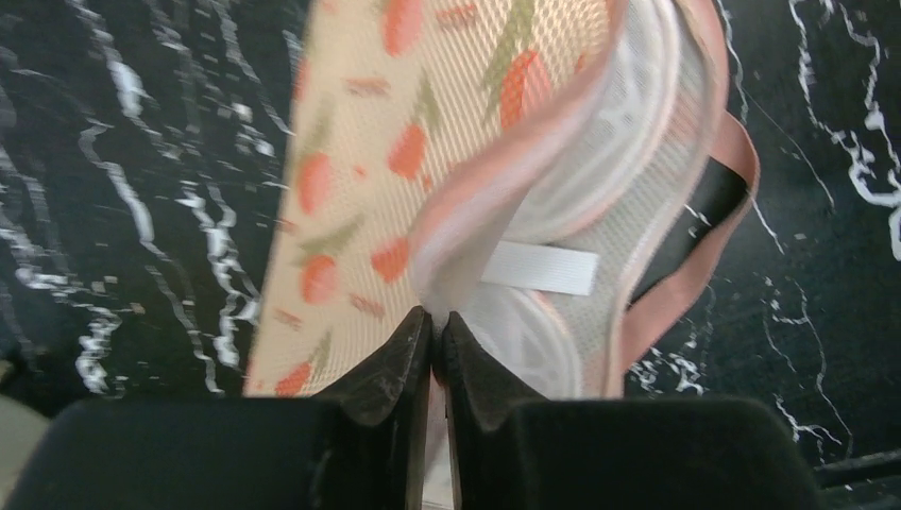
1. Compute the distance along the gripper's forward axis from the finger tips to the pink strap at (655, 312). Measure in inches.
1.9in
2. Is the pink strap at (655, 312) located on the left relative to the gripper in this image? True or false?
false
